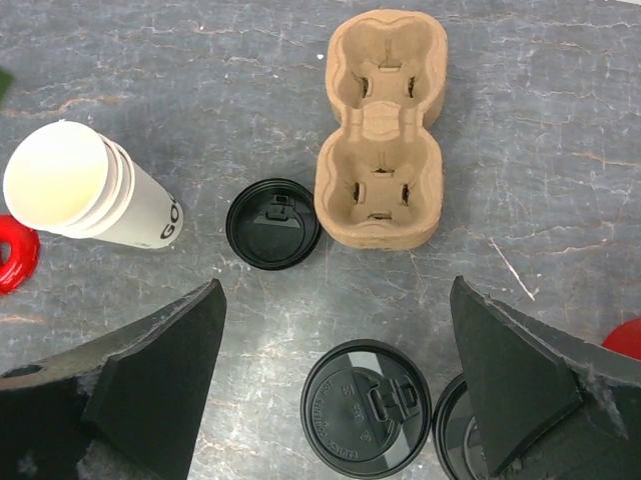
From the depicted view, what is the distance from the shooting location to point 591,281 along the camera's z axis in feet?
1.252

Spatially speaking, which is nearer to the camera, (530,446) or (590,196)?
(530,446)

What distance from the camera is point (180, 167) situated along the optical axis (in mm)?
493

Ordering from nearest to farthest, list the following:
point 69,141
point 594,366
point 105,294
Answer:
1. point 594,366
2. point 69,141
3. point 105,294

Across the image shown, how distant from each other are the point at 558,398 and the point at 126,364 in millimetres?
79

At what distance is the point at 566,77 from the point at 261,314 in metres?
0.394

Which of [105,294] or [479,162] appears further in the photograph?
[105,294]

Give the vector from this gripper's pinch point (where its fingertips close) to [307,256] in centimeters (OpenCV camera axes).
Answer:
(-1.8, -0.1, 29.1)

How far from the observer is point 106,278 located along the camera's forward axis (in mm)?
478

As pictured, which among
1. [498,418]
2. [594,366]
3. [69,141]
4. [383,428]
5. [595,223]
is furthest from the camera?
[595,223]

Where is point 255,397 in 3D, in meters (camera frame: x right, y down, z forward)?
(-0.061, 0.151, 0.417)

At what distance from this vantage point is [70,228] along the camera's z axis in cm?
34.4

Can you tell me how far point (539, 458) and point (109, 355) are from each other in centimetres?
8.6

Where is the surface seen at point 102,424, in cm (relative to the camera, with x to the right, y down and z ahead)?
(-3.7, 3.1, 7.5)

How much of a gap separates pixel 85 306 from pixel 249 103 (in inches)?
11.24

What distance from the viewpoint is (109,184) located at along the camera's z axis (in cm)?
34.2

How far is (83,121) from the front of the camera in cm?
53.5

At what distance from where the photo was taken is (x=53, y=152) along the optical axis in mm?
349

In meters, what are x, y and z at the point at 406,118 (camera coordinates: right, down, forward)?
(0.076, -0.107, 0.377)

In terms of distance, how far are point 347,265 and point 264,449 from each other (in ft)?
0.621

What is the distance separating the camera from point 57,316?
0.479 m

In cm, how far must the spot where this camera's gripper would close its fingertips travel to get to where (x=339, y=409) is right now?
16.9

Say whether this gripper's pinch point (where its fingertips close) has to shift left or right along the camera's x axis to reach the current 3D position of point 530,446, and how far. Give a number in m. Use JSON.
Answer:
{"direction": "right", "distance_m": 0.037}

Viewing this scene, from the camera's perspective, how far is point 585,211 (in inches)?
15.62

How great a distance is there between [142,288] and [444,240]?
317 mm

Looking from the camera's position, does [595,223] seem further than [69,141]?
Yes

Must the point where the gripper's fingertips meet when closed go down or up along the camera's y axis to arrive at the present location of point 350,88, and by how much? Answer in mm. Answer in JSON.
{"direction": "up", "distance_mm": 159}
